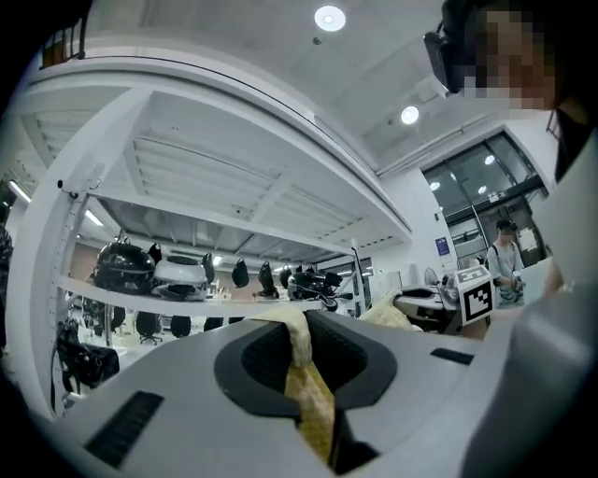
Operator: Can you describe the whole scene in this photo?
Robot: A wide fisheye view shows a bright indoor space with white walls, round ceiling lights and a large white metal rack holding dark equipment. In the foreground, a grey surface has a black fitting with a yellowish strip of material running through it. A person in a dark cap stands in the background on the right, and another person with a blurred-out face is close by at the upper right.
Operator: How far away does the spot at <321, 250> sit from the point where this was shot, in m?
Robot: approximately 1.23 metres
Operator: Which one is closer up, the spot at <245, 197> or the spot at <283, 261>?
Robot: the spot at <283, 261>
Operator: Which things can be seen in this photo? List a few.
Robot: White rack, dark equipment, ceiling lights, office chairs, people, black-and-white marker
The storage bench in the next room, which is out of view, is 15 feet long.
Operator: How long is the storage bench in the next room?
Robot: The storage bench in the next room is 15 feet long.
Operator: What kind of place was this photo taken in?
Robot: A bright indoor workshop or lab
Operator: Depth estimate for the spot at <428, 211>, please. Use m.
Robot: approximately 3.10 metres
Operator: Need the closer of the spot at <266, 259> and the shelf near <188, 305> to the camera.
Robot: the shelf near <188, 305>
